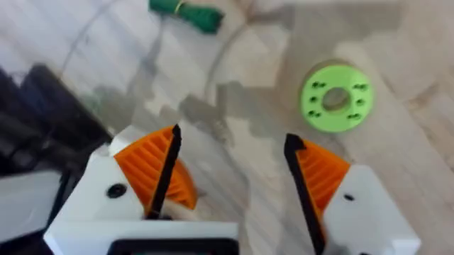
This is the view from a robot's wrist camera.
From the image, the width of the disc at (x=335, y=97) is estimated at 0.088 meters.
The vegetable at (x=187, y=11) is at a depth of 0.328 meters.
